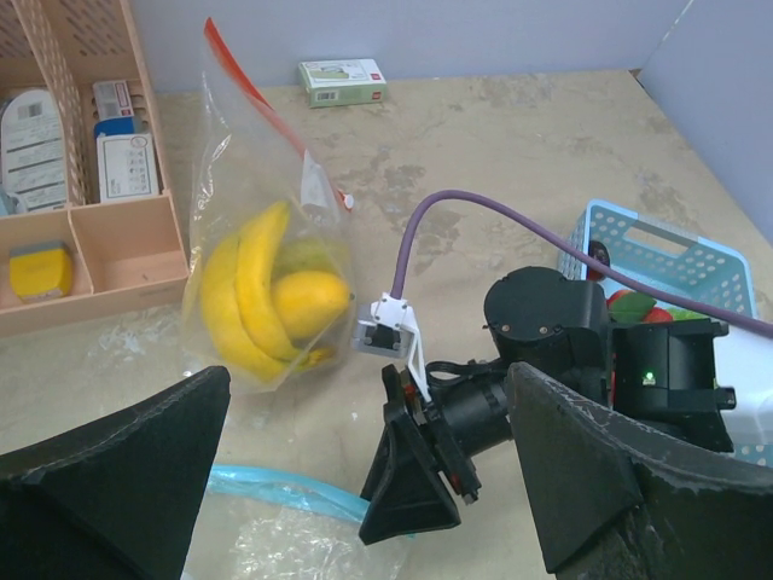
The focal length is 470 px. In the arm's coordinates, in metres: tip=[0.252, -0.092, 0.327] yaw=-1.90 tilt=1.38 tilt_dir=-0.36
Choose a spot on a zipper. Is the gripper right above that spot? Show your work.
Zipper: at (278, 483)
Going straight down, the gripper lands at: (309, 504)
Error right in the picture ≈ -0.029 m
Error up in the picture ≈ 0.016 m
Picture right, in the arm's axes = (cos(yaw), sin(yaw)) = (cos(-1.90), sin(-1.90)) = (-0.323, -0.946)
Picture up, in the arm's axes = (-sin(yaw), cos(yaw)) = (0.946, -0.323)
Move = error right × picture right + error up × picture up = -0.029 × (-0.323, -0.946) + 0.016 × (0.946, -0.323) = (0.025, 0.022) m
Target = tip + move = (0.252, -0.092) + (0.025, 0.022) = (0.277, -0.070) m
Length of the move = √(0.025² + 0.022²) = 0.033 m
Lined up (within 0.02 m)? 0.033 ≥ 0.02, so no
